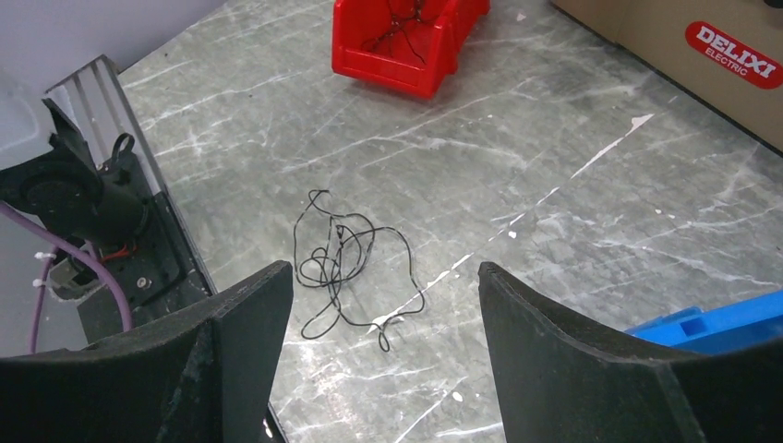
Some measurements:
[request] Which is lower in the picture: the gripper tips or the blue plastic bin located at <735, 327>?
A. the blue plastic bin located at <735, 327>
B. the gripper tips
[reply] A.
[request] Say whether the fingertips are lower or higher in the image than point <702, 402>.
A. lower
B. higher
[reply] B.
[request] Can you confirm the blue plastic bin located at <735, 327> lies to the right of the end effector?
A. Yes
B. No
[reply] A.
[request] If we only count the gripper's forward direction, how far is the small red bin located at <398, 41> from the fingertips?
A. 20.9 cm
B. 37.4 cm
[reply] B.
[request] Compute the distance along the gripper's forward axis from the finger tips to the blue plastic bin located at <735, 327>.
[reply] 0.5 cm
